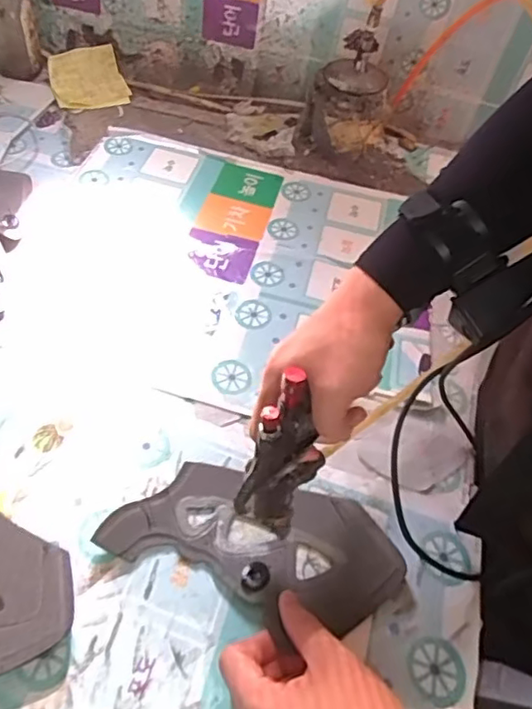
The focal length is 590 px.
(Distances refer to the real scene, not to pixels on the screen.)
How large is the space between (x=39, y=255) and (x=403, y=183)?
0.504 metres

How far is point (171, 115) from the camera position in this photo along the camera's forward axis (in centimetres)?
87.0

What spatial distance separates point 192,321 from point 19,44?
0.622m

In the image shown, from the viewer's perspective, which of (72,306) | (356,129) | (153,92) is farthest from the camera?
(153,92)

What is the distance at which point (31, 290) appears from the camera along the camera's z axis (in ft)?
2.035

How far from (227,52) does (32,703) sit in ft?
2.769

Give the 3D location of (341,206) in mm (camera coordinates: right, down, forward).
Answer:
(98, -206, 775)

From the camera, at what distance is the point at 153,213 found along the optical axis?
72.9 cm

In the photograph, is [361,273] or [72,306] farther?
[72,306]

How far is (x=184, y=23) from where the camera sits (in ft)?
2.795

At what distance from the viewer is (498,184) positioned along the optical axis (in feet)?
1.306

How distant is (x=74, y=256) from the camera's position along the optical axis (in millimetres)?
667

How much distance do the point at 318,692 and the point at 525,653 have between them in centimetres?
18.3

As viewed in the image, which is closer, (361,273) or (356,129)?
(361,273)

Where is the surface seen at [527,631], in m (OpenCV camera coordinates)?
(0.186, 0.191, 0.488)

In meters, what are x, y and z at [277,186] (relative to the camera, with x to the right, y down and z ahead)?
(0.013, -0.238, 0.785)

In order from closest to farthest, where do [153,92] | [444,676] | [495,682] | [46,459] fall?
[495,682] → [444,676] → [46,459] → [153,92]

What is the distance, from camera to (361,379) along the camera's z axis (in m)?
0.394

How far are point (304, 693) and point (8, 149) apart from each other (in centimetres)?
71.9

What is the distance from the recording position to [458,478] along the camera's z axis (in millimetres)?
566

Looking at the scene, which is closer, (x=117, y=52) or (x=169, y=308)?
(x=169, y=308)

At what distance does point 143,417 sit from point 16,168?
1.369 ft

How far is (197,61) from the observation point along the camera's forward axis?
89.1 cm
